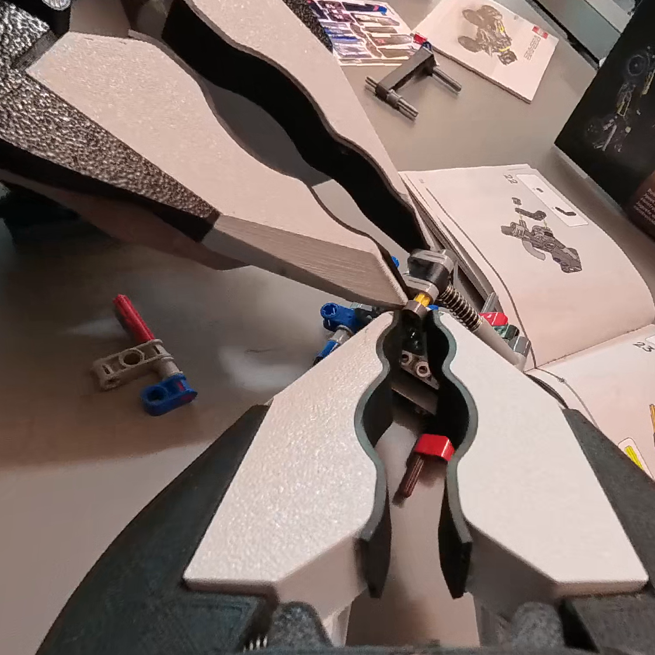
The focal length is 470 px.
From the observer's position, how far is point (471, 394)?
93mm

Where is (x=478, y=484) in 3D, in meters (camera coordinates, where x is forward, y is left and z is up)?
(0.072, -0.025, -0.026)

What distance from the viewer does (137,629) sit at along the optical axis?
0.201 feet

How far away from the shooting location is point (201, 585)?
6.6cm

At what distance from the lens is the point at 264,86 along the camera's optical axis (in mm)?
140

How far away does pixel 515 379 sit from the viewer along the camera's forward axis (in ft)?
0.315

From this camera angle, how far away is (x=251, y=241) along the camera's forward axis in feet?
0.404

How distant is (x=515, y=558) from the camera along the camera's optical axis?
0.060 metres

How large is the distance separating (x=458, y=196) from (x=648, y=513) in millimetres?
225

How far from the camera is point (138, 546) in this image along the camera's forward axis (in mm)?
72

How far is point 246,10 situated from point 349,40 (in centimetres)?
24.2

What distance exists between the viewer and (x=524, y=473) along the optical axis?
73 mm

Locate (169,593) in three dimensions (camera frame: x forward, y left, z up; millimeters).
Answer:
(65, 20, -36)

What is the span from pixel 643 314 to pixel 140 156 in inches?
9.73

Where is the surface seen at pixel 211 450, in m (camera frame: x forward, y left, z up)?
(0.088, 0.019, -0.023)
